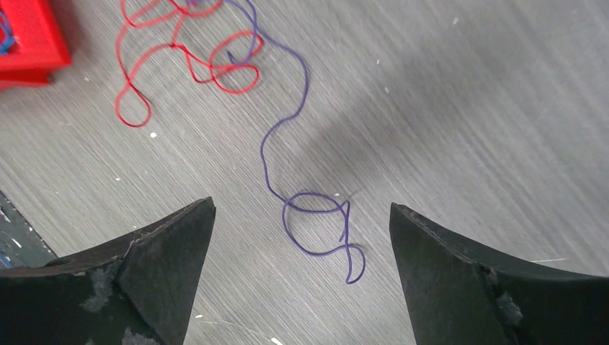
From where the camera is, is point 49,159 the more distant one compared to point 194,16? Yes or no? Yes
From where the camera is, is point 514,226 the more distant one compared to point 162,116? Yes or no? No
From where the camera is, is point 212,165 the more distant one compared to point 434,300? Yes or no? Yes
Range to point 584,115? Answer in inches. 8.4
